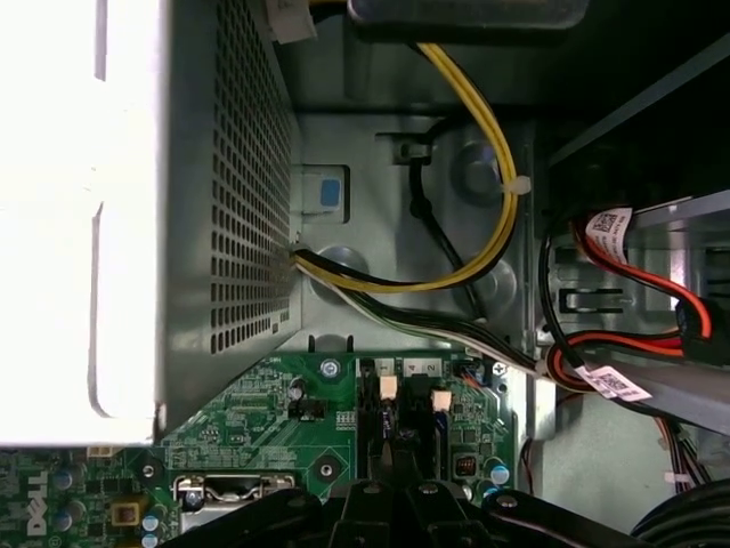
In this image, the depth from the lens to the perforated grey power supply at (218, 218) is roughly 3.0 inches.
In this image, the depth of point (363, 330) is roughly 8.0 inches.
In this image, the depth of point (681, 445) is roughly 6.4 inches.
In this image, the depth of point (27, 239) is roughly 2.0 inches.
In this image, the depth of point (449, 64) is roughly 4.8 inches.
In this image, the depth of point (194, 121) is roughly 2.5 inches.
